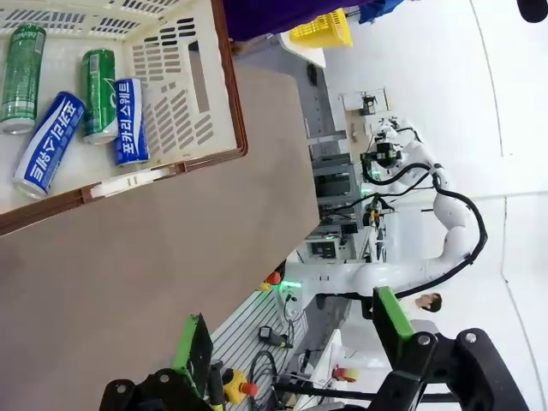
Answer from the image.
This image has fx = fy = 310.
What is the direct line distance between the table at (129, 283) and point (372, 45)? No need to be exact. Looks like 363 centimeters.
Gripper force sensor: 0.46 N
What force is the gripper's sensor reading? The gripper's force sensor reads 0.46 N.
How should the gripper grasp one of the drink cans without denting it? Gently, around its sides
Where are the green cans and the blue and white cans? In the cream-coloured basket
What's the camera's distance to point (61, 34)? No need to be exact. Somewhere near 30 centimeters.
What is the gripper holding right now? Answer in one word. Nothing
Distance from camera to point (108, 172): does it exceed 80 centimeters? Nope
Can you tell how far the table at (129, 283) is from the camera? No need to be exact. Roughly 44 centimeters.
